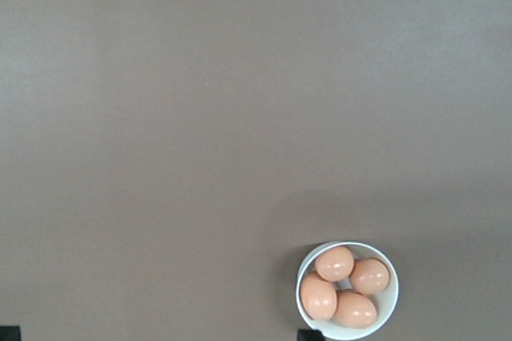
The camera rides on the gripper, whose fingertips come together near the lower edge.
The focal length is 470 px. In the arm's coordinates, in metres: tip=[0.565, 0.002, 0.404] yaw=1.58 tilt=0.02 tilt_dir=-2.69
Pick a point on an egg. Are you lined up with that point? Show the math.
Egg: at (318, 293)
Where the gripper would land: (184, 184)
Gap right in the image ≈ 0.153 m
Gap up in the image ≈ -0.123 m
Image right, in the arm's axes = (cos(yaw), sin(yaw)) = (cos(1.58), sin(1.58)) = (-0.009, 1.000)
Image up, in the arm's axes = (-sin(yaw), cos(yaw)) = (-1.000, -0.009)
Move = gap right × image right + gap up × image up = 0.153 × (-0.009, 1.000) + (-0.123) × (-1.000, -0.009) = (0.122, 0.154) m
Goal = tip + move = (0.565, 0.002) + (0.122, 0.154) = (0.687, 0.156) m
Distance to move = √(0.122² + 0.154²) = 0.196 m
Lined up (within 0.02 m)? 0.196 ≥ 0.02, so no
